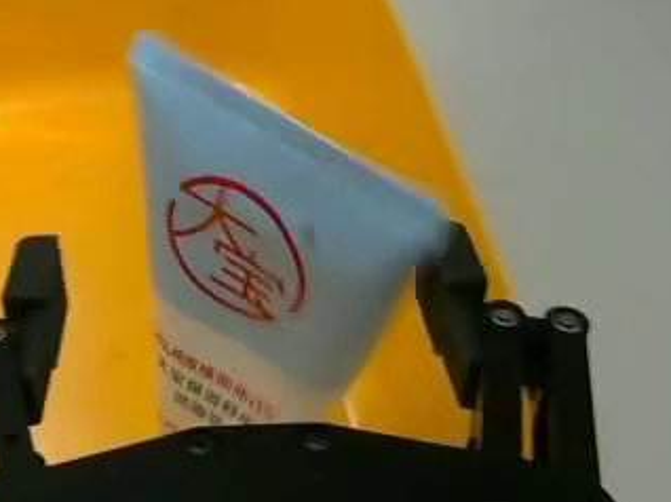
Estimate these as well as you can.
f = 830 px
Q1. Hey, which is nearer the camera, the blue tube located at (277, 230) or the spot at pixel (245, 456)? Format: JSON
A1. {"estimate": "spot at pixel (245, 456)"}

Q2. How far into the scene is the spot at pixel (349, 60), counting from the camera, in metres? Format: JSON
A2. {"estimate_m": 0.313}

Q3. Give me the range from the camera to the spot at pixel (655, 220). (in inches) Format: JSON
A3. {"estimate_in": 16.5}

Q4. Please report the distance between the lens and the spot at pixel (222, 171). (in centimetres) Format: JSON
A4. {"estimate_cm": 16.0}

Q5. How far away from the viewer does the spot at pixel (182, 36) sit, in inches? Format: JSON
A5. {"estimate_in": 14.8}

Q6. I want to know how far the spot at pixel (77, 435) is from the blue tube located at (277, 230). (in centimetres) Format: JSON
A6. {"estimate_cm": 17.7}

